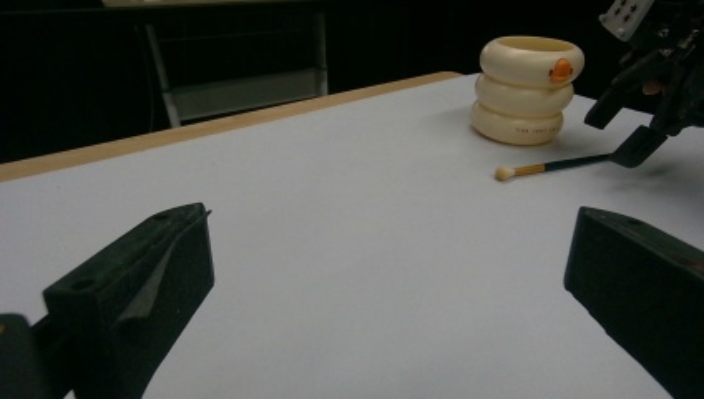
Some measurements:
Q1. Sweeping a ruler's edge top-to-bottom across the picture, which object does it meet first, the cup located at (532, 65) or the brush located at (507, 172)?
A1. the cup

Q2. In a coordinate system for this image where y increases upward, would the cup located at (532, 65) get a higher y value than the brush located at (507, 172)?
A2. yes

